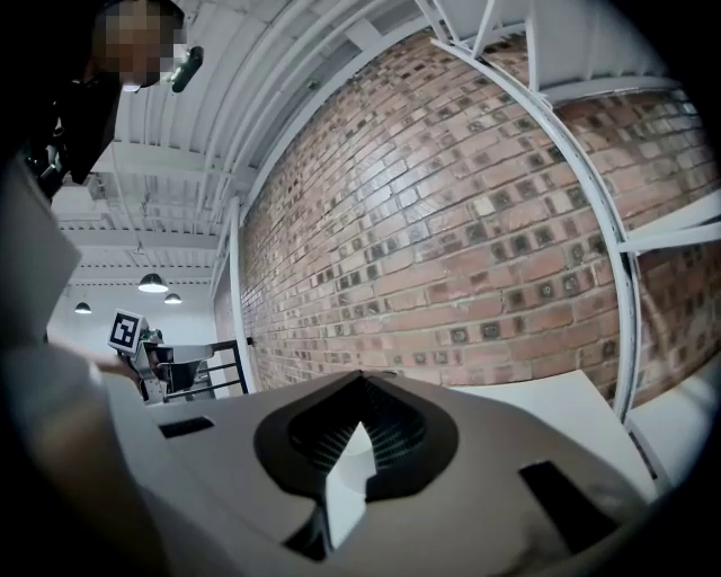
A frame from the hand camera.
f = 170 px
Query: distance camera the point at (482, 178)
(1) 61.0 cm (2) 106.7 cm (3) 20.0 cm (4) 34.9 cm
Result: (4) 34.9 cm
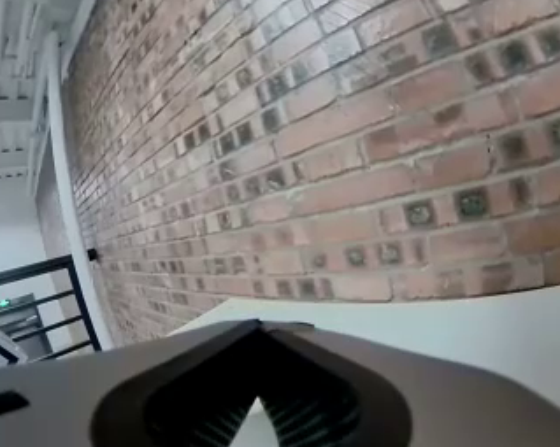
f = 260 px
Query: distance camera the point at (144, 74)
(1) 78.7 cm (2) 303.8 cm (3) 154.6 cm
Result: (1) 78.7 cm
